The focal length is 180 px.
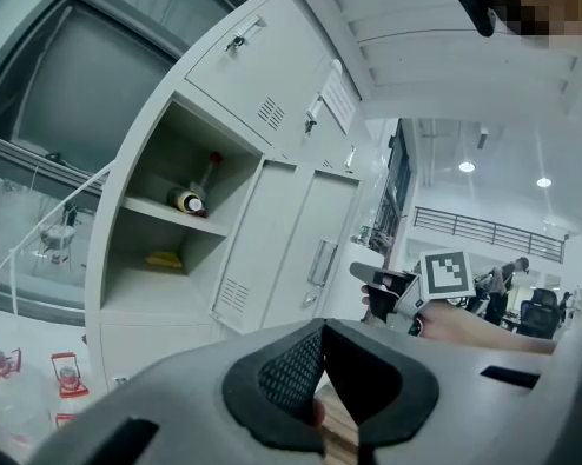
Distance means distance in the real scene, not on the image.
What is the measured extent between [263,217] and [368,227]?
0.76 meters

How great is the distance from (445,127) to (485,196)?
8.946 feet

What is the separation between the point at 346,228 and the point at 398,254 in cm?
555.4

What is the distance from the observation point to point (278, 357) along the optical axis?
6.7cm

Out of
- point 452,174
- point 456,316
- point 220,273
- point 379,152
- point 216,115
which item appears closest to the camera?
point 456,316

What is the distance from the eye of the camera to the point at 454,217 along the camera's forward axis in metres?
4.25

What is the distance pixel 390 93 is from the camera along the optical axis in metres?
1.29

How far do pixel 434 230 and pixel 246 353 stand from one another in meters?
6.47

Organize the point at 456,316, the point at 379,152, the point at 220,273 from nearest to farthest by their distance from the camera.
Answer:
the point at 456,316 → the point at 220,273 → the point at 379,152

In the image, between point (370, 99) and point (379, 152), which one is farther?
point (370, 99)

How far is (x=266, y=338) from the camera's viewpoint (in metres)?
0.08

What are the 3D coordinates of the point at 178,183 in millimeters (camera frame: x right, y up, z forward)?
(-409, 174, 596)

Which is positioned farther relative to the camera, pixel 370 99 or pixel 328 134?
pixel 370 99

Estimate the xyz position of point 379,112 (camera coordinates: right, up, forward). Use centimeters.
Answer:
(84.6, 121.6, 142.8)

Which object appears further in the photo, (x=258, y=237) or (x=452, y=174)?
(x=452, y=174)

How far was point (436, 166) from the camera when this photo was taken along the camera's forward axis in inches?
172.29

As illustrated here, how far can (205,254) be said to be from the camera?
0.54 meters

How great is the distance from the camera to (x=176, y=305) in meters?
0.39

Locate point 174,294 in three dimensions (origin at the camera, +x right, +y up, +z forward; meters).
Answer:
(-0.319, -0.167, 0.442)

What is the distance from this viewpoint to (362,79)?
124.4 cm

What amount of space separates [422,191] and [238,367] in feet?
22.03

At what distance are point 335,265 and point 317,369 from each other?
0.26 metres

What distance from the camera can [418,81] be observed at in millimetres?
1084
